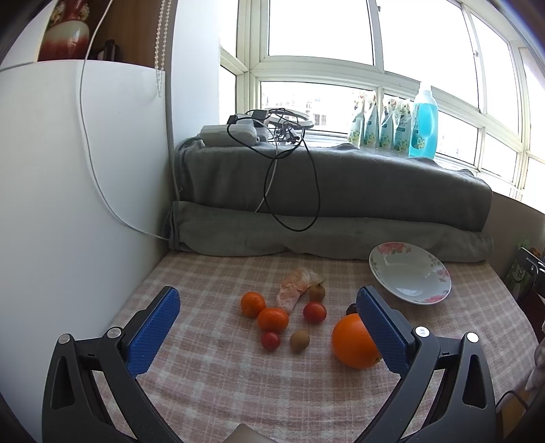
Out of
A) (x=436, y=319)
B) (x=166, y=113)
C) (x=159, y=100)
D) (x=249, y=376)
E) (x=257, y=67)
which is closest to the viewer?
(x=249, y=376)

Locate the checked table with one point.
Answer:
(211, 375)

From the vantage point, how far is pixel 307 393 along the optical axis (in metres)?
0.176

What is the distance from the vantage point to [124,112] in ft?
0.815

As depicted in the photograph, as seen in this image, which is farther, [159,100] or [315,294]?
[159,100]

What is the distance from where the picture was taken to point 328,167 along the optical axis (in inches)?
14.86

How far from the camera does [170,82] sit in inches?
13.19

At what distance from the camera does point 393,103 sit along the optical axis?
594mm

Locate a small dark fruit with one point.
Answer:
[351,309]

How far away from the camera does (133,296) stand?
29.7 centimetres

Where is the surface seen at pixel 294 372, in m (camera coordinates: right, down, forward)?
(0.030, 0.171, 0.201)

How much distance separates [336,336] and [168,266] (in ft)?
1.064

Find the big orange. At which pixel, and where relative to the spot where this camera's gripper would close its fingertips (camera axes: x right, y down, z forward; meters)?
(354, 341), offset (0.092, 0.088, 0.056)

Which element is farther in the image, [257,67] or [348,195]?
[257,67]

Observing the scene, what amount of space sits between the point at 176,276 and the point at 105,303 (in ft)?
0.477

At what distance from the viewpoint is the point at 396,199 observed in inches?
14.95

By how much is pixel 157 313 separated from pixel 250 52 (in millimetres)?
1226

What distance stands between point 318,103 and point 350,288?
102.6 centimetres

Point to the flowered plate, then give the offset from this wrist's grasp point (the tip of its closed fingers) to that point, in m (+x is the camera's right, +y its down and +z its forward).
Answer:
(439, 273), offset (0.335, 0.056, 0.171)

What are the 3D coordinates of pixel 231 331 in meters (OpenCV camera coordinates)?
(-0.050, 0.141, 0.258)

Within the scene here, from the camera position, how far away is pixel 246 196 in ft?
1.418
